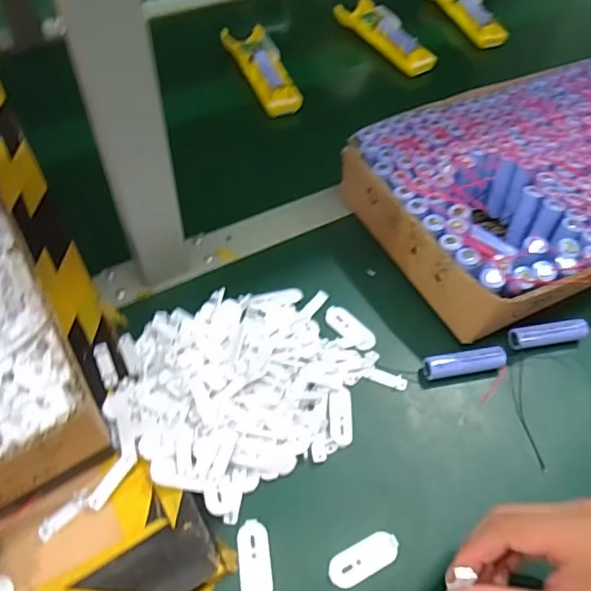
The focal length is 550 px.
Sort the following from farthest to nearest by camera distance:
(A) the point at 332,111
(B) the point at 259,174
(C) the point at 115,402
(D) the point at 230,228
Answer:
(A) the point at 332,111, (B) the point at 259,174, (D) the point at 230,228, (C) the point at 115,402

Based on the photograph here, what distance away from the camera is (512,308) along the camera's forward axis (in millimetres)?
432

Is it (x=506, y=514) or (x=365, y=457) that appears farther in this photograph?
(x=365, y=457)

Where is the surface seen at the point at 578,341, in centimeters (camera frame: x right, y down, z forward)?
(24.9, 4.0, 48.1)

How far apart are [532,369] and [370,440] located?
15.8 centimetres

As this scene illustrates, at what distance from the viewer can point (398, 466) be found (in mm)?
408

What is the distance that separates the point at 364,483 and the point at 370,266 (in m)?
0.204

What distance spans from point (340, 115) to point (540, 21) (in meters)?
0.416

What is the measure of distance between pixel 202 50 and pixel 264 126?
15.2cm

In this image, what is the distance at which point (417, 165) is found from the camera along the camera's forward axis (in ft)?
1.610

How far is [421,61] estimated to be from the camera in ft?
2.340

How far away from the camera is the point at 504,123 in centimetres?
54.7

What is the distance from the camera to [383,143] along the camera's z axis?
0.510 m

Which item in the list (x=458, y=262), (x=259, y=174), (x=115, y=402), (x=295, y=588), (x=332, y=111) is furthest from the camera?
(x=332, y=111)

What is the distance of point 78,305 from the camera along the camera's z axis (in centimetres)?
45.3

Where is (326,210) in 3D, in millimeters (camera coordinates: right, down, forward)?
(32, -85, 549)

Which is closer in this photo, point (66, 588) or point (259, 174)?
point (66, 588)

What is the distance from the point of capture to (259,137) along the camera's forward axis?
80.5cm

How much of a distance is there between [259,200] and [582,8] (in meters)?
0.692

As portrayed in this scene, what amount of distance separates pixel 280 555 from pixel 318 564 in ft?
0.085

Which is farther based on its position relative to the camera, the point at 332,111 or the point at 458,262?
the point at 332,111

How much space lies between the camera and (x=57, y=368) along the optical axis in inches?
13.48

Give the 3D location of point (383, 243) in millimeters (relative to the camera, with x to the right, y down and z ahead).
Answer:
(83, -49, 515)
